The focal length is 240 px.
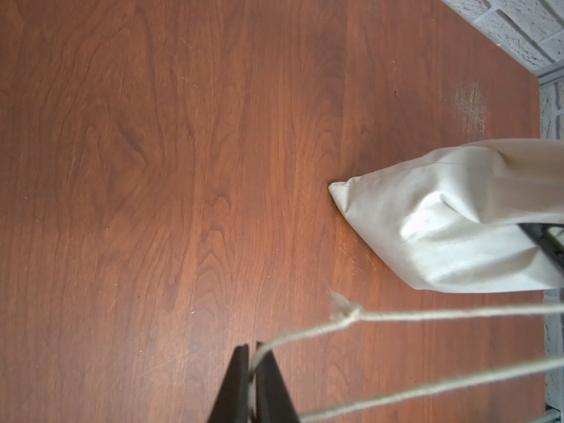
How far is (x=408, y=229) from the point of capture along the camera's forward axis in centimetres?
23.9

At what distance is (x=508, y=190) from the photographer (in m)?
0.21

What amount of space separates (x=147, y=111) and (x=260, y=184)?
12.8 centimetres

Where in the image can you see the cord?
[434, 315]

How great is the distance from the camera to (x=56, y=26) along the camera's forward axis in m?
0.18

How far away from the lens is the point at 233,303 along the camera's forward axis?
236 mm

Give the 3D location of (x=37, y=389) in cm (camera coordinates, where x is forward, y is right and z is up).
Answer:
(15.6, -18.7, -12.7)

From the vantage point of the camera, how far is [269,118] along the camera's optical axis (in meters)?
0.28

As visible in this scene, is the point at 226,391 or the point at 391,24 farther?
the point at 391,24

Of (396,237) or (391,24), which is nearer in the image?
(396,237)

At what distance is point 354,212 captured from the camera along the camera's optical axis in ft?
0.93

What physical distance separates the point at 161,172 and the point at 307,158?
0.17 m

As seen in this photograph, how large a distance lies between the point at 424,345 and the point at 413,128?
1.027 ft

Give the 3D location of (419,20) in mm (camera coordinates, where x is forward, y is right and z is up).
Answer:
(436, 225, 298)

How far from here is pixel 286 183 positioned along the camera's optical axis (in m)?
0.28

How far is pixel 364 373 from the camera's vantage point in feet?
1.04

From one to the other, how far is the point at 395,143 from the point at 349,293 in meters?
0.22
